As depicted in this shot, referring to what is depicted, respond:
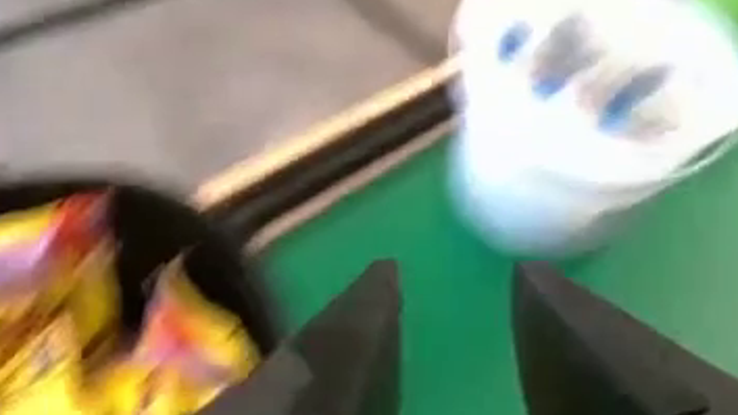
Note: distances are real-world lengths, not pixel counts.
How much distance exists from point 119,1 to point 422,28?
837 mm

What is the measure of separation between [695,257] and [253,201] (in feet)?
0.879

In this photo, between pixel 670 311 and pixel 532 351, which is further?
pixel 670 311

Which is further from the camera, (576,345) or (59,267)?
(59,267)

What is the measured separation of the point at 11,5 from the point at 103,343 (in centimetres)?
182.6

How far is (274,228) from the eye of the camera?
38.1 centimetres

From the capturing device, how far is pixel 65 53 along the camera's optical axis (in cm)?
169.1

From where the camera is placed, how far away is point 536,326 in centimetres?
9.1

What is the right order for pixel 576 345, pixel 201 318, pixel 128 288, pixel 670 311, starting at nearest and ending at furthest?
1. pixel 576 345
2. pixel 201 318
3. pixel 128 288
4. pixel 670 311

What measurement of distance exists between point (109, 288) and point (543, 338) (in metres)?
0.219

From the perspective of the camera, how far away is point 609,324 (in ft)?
0.263

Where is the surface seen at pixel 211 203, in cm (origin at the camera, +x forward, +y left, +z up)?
(36.9, 8.4, 0.3)

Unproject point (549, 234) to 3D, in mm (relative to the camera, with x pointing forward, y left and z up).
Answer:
(378, -102, -15)

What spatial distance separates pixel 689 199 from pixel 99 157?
1.331 m

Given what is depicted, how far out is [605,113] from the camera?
412 mm

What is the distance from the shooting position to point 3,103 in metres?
1.562

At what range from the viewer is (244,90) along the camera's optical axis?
5.510ft

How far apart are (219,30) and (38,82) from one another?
46.6 cm

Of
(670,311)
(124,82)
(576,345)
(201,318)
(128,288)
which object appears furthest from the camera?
(124,82)

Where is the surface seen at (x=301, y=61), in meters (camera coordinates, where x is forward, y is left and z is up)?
(1.774, 0.176, 0.385)

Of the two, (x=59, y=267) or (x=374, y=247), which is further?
(x=374, y=247)

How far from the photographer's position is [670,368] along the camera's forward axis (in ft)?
0.224

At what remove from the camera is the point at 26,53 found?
167.3 cm
